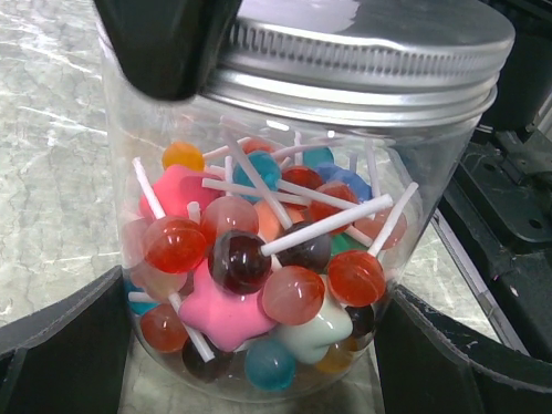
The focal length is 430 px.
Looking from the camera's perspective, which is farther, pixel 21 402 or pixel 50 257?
pixel 50 257

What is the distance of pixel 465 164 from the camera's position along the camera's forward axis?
22.5 centimetres

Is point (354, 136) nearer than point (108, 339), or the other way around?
point (354, 136)

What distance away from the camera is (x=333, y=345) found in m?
0.107

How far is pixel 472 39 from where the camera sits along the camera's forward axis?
0.229 ft

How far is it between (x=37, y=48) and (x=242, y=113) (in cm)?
26.3

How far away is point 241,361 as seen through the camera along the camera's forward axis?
0.107m

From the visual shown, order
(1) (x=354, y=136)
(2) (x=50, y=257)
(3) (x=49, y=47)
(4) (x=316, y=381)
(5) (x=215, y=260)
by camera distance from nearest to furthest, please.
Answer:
1. (1) (x=354, y=136)
2. (5) (x=215, y=260)
3. (4) (x=316, y=381)
4. (2) (x=50, y=257)
5. (3) (x=49, y=47)

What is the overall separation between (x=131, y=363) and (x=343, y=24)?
4.53 inches

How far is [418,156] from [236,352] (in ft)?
0.205

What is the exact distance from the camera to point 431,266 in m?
0.185

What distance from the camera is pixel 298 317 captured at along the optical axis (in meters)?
0.097

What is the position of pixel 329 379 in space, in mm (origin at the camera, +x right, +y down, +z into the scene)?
(16, 51, 126)

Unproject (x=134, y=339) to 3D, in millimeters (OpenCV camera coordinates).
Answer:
(-47, 44, 140)

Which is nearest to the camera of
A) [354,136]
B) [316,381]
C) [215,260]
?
[354,136]

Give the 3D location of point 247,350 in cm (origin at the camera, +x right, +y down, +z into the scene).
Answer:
(-0.7, 3.5, 10.4)

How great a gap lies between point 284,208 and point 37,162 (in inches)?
6.38

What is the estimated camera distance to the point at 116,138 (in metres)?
0.096

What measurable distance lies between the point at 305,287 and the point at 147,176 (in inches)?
1.64

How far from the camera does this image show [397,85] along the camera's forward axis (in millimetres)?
65

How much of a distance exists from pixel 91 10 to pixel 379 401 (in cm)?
32.2

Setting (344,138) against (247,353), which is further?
(247,353)

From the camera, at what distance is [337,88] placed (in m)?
0.063
